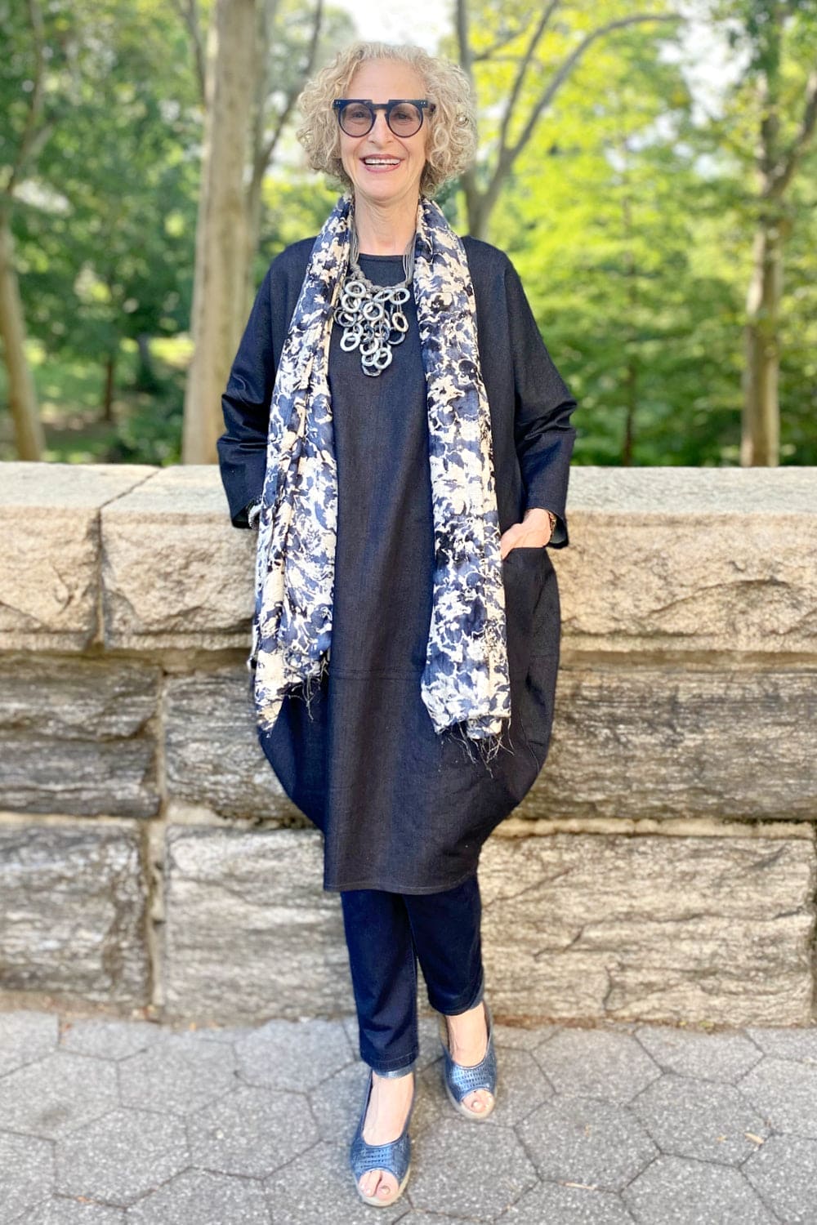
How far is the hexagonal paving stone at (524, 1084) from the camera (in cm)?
240.6
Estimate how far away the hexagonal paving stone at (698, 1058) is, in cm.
251.8
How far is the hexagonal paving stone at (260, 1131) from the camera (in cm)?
226.6
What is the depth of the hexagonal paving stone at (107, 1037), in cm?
260.2
